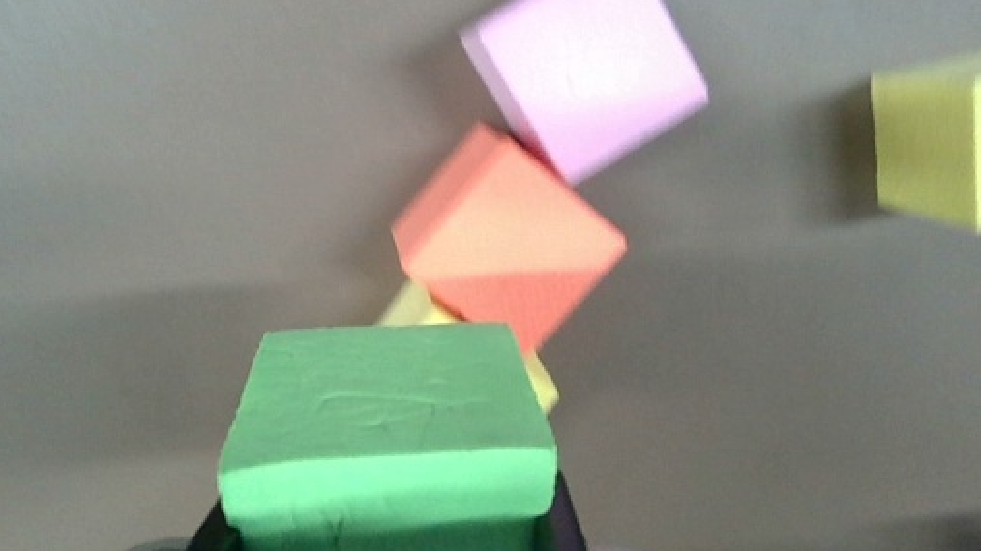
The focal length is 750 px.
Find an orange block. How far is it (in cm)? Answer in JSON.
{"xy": [504, 244], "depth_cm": 27.2}
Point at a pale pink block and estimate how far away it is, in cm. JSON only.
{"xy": [585, 62], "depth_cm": 26.0}
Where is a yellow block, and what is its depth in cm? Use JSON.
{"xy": [968, 128], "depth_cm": 28.4}
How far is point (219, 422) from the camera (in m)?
0.342
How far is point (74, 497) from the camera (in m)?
0.344
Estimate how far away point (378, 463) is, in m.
0.126
